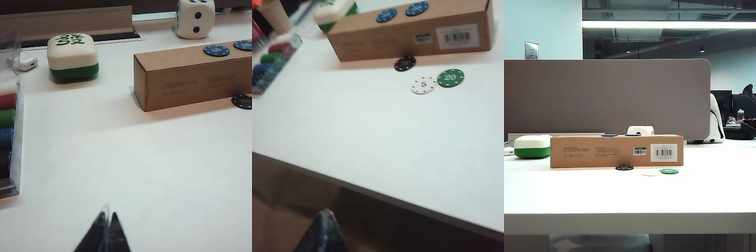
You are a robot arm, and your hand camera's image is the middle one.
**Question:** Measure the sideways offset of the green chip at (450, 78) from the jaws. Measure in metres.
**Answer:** right: 0.154

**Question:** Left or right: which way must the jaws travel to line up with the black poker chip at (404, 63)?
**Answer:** right

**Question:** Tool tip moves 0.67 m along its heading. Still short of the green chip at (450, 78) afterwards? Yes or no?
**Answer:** no

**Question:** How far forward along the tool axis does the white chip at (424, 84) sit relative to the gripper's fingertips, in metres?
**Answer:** 0.314

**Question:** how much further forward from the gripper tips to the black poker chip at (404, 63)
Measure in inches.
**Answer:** 15.2

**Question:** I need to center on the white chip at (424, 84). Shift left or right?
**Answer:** right

